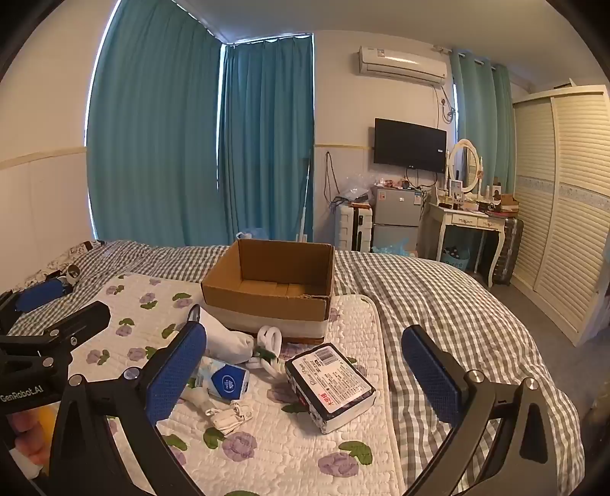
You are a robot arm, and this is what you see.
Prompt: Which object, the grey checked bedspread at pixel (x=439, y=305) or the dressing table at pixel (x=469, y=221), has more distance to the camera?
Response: The dressing table

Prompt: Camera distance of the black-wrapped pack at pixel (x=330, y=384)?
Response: 260 mm

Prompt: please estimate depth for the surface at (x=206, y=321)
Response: 280 mm

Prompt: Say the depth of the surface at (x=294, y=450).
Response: 213 mm

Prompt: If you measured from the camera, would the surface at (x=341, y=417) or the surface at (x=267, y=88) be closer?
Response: The surface at (x=341, y=417)

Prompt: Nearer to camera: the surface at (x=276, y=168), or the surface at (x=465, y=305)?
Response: The surface at (x=465, y=305)

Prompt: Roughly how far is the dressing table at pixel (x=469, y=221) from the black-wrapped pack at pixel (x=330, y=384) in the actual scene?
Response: 1987 mm

